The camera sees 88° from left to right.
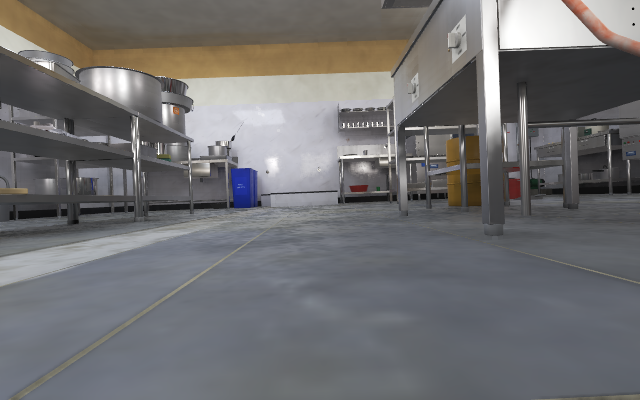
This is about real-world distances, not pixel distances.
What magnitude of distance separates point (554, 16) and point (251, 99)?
20.118ft

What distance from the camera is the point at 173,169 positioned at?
3558mm

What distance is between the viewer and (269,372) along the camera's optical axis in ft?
0.804

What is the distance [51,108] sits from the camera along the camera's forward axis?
2.298 m

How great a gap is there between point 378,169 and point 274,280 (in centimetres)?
623.1

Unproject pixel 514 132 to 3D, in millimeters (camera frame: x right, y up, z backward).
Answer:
(3858, 1339, -6626)

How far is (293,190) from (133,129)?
4.125 meters

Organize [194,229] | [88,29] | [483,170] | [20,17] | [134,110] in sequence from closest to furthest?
[483,170] < [194,229] < [134,110] < [20,17] < [88,29]

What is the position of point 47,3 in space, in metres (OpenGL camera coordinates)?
(-4.347, 3.135, -5.330)

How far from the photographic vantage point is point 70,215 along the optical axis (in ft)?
8.384

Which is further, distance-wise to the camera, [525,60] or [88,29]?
[88,29]

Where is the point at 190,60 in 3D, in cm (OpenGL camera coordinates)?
(-271.9, 292.9, -701.4)

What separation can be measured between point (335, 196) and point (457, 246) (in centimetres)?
480.6

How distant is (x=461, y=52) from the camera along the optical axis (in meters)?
1.061

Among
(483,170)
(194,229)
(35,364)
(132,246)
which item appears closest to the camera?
(35,364)

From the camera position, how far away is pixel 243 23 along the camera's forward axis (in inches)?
243.08

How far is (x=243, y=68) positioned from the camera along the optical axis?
703.2cm

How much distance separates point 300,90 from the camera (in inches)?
258.19

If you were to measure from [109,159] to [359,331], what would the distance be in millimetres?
2890

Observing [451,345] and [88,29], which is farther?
[88,29]

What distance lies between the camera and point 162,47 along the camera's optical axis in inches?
275.14

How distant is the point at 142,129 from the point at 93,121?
41.3cm

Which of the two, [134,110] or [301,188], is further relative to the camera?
[301,188]
